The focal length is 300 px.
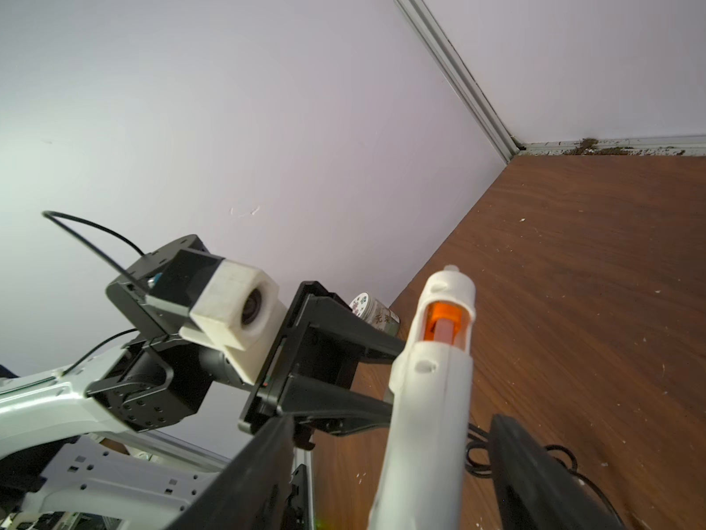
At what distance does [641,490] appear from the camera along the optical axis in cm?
21.5

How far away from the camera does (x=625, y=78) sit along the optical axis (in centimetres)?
34.7

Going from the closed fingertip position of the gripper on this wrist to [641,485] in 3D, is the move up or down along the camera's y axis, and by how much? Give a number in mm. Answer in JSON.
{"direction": "down", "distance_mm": 113}

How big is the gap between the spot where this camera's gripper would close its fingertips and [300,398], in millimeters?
94

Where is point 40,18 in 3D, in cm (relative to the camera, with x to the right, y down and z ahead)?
(-45.7, -33.7, 48.1)

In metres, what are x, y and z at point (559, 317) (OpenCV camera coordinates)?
(0.258, 0.061, 0.349)

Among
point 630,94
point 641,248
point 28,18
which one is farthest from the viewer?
point 28,18

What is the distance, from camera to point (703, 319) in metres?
0.239

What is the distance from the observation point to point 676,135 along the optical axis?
0.349 meters

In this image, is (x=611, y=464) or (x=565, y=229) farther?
(x=565, y=229)

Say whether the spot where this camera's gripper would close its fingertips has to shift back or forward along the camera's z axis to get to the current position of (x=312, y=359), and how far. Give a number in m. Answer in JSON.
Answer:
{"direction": "forward", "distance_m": 0.108}

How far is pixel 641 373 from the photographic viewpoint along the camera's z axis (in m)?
0.254

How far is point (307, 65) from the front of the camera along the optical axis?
553 millimetres

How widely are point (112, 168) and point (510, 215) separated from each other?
0.718 m

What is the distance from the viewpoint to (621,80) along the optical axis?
35.2cm

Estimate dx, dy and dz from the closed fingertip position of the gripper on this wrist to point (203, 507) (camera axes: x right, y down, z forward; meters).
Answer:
(-0.039, -0.006, -0.033)

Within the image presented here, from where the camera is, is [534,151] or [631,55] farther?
[534,151]

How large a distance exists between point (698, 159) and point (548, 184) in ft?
0.629

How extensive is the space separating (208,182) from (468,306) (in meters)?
0.598

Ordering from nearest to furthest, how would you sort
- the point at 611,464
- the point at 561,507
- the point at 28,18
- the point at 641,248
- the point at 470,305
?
the point at 561,507, the point at 470,305, the point at 611,464, the point at 641,248, the point at 28,18

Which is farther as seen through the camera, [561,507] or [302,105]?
[302,105]

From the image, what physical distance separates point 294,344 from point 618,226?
0.420 metres

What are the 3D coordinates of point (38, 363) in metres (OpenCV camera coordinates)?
(-0.616, 0.181, 0.640)

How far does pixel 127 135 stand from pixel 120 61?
10.4 cm

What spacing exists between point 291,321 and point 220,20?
0.541m

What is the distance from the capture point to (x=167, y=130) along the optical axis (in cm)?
55.2

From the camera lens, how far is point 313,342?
0.205 metres
